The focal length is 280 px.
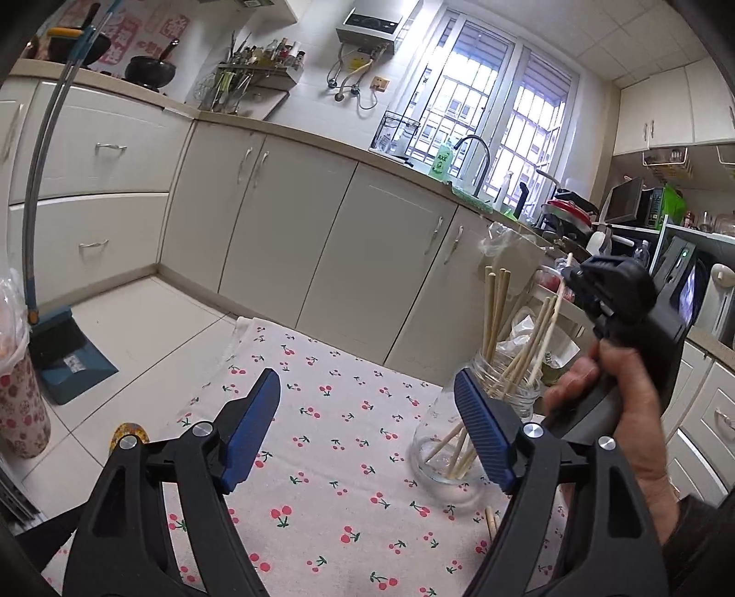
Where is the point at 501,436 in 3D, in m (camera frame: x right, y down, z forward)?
(0.043, 0.043, 0.074)

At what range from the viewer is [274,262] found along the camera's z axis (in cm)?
101.7

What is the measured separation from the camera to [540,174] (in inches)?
50.27

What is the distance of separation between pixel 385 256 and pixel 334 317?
29.6 centimetres

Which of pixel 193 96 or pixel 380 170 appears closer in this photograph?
pixel 380 170

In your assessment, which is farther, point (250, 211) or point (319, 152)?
point (250, 211)

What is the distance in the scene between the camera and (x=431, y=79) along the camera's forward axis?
130.4cm

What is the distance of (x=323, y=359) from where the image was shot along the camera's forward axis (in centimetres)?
33.0

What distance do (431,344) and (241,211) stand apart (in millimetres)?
882

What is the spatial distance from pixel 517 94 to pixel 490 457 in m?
2.033

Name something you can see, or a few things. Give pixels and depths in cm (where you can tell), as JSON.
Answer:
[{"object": "clear glass jar", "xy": [464, 441]}, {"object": "cherry-print cloth", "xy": [331, 413], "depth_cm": 25.2}]

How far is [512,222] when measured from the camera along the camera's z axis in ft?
2.900

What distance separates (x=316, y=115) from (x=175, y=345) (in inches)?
52.32

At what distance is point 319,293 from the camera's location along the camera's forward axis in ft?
3.405

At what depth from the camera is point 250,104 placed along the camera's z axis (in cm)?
120.7

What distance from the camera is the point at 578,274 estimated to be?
220 mm

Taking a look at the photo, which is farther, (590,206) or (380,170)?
(590,206)

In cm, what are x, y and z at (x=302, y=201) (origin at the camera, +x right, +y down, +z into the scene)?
(-22.0, -34.2, 94.2)
